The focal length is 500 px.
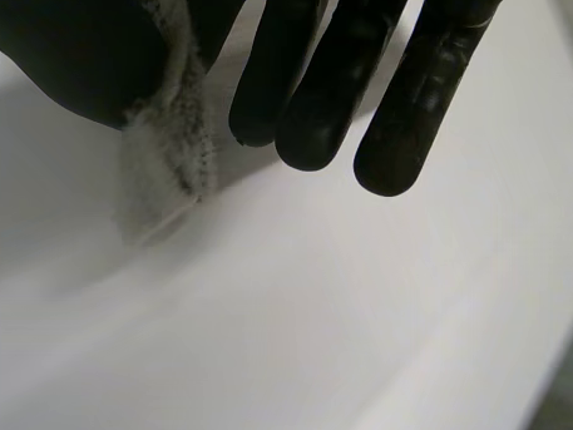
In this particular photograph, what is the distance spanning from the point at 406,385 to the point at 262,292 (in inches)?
5.66

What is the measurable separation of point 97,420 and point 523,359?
387 mm

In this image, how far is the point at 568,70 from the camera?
2.037ft

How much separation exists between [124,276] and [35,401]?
6.0cm

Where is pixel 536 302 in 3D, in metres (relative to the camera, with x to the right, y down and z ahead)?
(0.229, 0.080, 0.485)

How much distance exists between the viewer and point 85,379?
0.203m

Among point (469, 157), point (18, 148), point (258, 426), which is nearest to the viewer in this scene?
point (18, 148)

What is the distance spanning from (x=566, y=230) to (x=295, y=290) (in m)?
0.386

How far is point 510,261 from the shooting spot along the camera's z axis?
45.8 centimetres

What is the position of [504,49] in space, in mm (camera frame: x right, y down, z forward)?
(218, -166, 506)

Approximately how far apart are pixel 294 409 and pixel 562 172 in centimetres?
43.0

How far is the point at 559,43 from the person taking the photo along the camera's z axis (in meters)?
0.619

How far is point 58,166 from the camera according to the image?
0.196 meters

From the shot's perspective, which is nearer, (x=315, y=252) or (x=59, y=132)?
(x=59, y=132)

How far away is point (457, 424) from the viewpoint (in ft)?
1.276

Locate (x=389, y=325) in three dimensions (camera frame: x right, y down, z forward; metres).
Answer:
(0.067, 0.073, 0.341)

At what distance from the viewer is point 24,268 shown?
7.36 inches

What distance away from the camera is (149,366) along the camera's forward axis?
22.3cm

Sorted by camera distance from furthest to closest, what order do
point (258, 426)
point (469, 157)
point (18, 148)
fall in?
1. point (469, 157)
2. point (258, 426)
3. point (18, 148)

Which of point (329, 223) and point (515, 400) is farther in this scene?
point (515, 400)

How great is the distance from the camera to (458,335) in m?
0.395

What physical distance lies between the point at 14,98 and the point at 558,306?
0.518 metres

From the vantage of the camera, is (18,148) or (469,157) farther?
(469,157)
